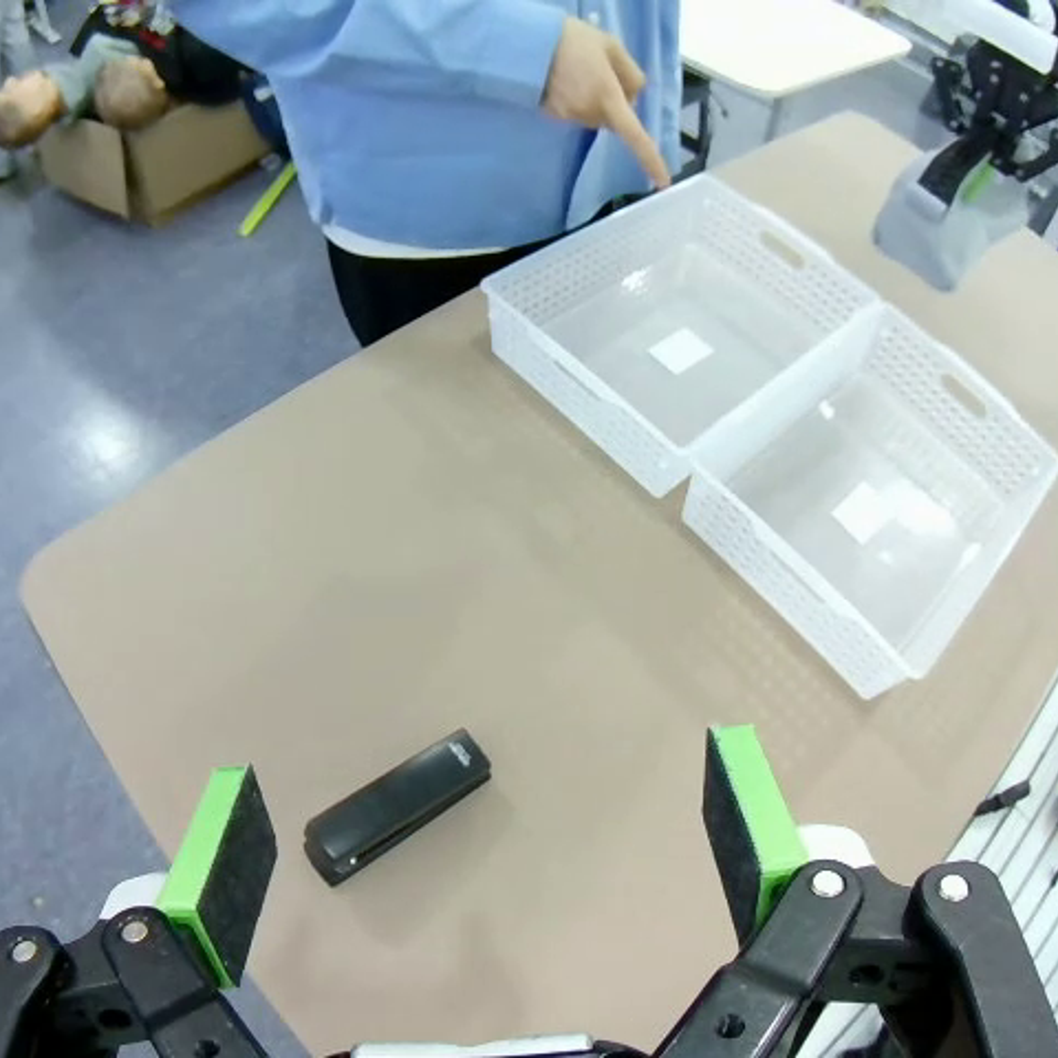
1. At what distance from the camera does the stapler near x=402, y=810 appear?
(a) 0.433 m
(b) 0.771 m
(a) 0.433 m
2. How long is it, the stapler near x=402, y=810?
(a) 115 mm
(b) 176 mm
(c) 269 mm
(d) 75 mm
(a) 115 mm
